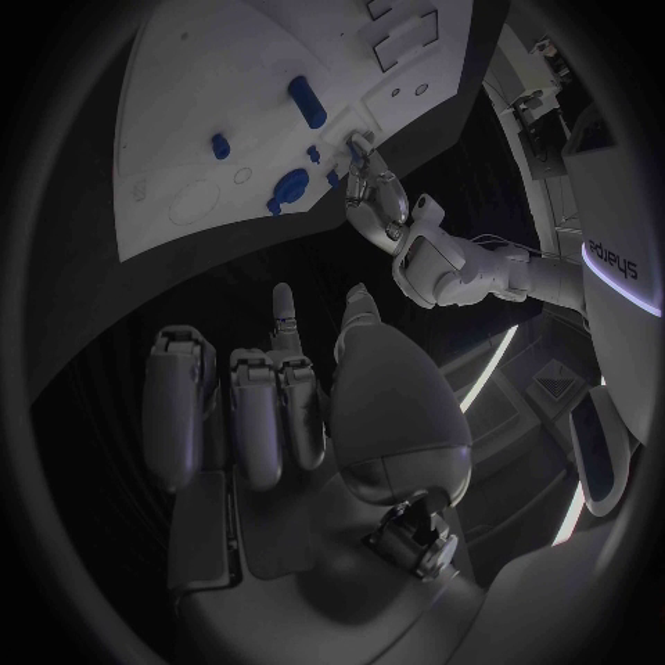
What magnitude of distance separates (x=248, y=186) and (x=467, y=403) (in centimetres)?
169.7

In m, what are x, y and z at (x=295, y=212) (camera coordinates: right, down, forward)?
(-0.075, -0.218, 0.387)

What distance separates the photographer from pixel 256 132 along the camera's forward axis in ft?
0.395

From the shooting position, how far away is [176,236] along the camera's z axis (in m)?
0.177

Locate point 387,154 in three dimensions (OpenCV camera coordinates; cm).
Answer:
(13.7, -33.3, 34.7)

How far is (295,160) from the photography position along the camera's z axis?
0.704 feet

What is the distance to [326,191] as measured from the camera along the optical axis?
0.379 metres

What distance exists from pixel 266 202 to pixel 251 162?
0.125 m

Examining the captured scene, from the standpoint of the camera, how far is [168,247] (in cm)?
18.5

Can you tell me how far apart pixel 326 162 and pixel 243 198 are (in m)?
0.147

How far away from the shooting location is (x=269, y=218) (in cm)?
33.3

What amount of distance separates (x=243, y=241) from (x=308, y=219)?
212 mm

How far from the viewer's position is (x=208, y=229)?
22.4 centimetres

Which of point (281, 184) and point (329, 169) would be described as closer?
point (281, 184)

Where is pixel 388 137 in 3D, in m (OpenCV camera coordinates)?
(0.116, -0.301, 0.273)

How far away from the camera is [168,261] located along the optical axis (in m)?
0.208

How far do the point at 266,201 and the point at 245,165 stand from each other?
0.103 metres

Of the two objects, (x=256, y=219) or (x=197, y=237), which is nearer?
(x=197, y=237)

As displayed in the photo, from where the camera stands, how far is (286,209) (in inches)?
13.49

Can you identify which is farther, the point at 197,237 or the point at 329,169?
the point at 329,169

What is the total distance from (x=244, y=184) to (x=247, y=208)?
0.183ft
